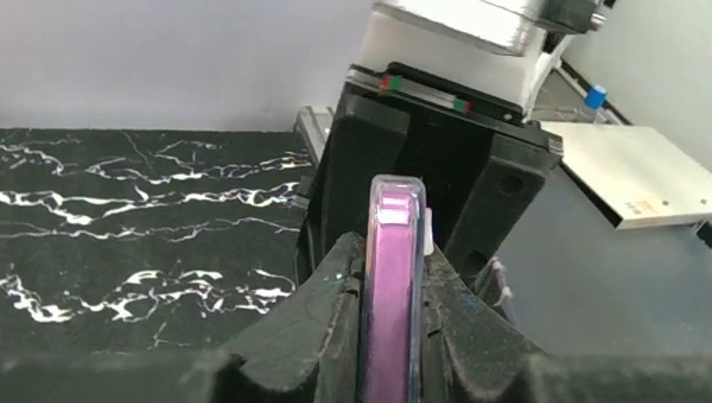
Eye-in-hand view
### Am I right that the spot at 258,55 is closer to the camera than the spot at 20,276, or not?
no

### Am I right that the spot at 259,159 is closer to the camera than the spot at 158,268, or not?
no

### Am I right that the spot at 89,137 is closer to the camera than the spot at 386,294, or not?
no

### Depth reading at the spot at 670,324? Report lengths in millimetres.
652 mm

